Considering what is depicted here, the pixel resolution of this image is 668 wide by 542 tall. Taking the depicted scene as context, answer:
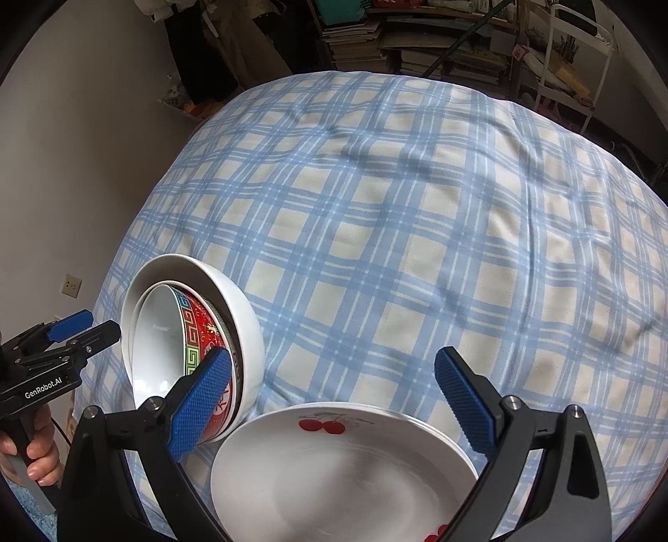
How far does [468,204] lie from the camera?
17.4cm

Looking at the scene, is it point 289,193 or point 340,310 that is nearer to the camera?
point 340,310

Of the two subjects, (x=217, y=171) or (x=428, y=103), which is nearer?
(x=428, y=103)

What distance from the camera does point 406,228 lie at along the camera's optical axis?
18.2 centimetres

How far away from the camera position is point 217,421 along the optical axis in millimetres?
122

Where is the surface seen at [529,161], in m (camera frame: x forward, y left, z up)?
(0.177, -0.191, 0.112)

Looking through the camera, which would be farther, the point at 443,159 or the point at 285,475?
the point at 443,159

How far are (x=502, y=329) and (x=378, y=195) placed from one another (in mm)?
138

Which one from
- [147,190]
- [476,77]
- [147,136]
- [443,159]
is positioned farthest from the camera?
[147,190]

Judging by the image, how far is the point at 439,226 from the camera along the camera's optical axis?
0.575 ft

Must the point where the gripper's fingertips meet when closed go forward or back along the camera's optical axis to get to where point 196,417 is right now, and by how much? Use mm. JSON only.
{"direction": "back", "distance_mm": 57}

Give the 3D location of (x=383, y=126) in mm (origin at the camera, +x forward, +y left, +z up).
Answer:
(231, -52, 156)

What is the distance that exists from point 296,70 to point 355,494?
113.3cm

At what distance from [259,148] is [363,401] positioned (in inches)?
11.11

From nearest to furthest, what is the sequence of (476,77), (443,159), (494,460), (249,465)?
(494,460)
(249,465)
(443,159)
(476,77)

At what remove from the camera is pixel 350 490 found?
0.136 m

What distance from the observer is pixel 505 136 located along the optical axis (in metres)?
0.189

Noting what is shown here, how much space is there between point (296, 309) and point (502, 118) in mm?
292

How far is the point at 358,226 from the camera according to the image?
195 mm

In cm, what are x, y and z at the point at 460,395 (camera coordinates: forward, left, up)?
(7.8, -4.6, -4.3)

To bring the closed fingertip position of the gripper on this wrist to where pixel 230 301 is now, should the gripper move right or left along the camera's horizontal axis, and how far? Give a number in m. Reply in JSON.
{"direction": "left", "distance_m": 0.061}

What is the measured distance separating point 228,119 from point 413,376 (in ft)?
1.465

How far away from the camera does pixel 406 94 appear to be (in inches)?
9.55

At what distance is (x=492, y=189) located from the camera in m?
0.174

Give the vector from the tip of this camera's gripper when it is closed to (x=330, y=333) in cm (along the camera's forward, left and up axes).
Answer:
(4.4, 0.3, -0.2)

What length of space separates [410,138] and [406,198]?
7.7 centimetres

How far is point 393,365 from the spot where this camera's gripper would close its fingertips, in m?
0.053
